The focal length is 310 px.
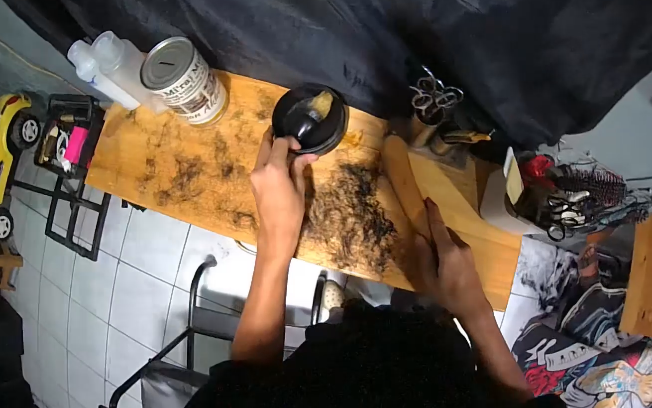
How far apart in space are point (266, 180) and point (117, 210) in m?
1.494

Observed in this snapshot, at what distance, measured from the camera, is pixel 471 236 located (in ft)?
1.386

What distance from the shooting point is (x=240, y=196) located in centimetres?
44.1

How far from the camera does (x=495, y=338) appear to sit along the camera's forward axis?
0.309 metres

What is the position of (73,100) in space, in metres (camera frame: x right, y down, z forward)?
(-0.936, -0.396, 0.796)

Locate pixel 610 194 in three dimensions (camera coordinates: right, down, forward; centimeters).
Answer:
(67.6, -2.9, 48.8)

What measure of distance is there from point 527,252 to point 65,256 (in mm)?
2582

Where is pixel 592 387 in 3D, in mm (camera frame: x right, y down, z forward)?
(931, 625, 594)

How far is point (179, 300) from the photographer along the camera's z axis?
4.297ft

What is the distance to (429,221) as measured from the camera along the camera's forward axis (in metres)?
0.378

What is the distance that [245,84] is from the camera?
1.538 feet

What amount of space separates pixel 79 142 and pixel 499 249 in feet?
3.917

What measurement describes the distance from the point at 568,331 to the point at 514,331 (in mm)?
311

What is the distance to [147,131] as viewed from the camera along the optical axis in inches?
18.29

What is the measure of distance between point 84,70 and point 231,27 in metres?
0.263

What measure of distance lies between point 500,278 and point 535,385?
100.3 centimetres

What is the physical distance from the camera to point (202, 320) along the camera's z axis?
1265 millimetres

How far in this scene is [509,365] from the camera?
0.299 m
